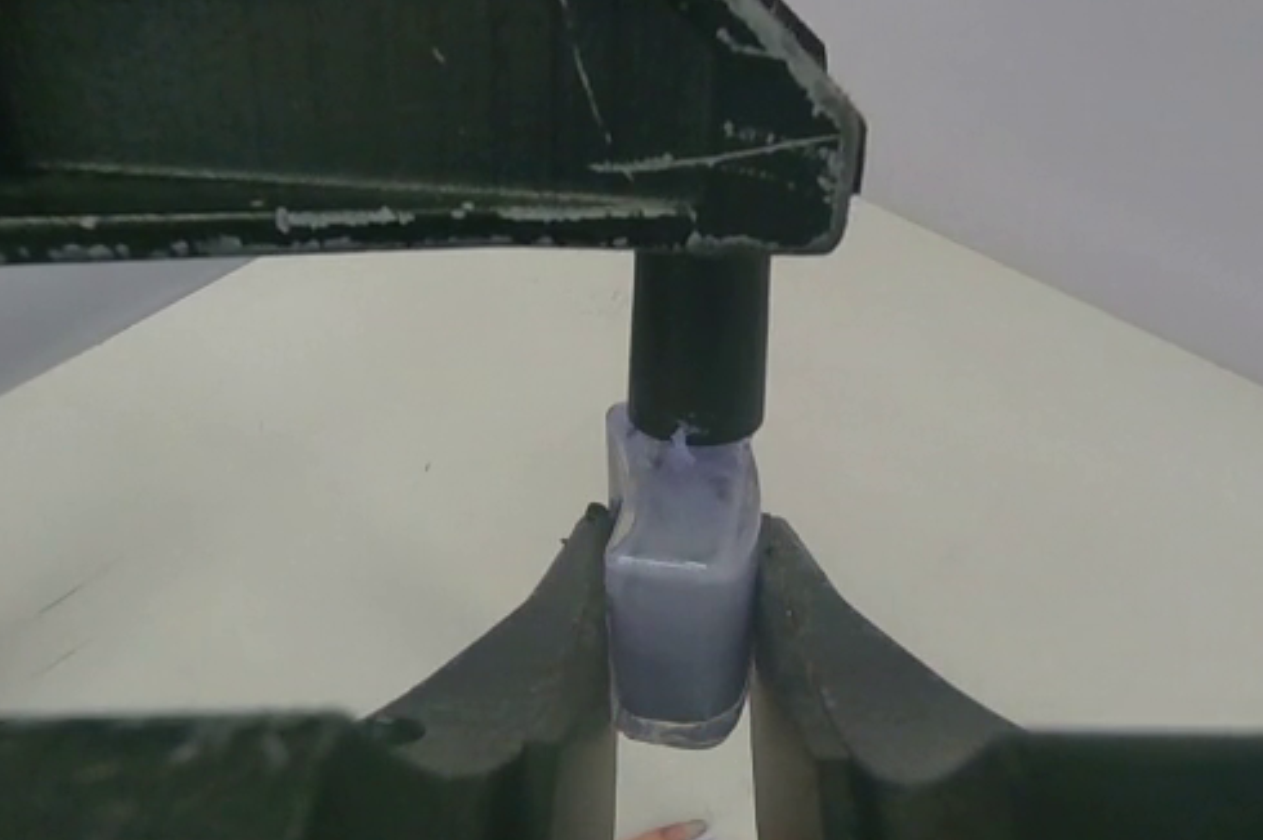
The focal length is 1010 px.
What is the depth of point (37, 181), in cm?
7.8
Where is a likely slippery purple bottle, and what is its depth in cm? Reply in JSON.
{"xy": [681, 557], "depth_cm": 11.0}
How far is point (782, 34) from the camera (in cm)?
8.2
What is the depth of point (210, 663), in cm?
56.8
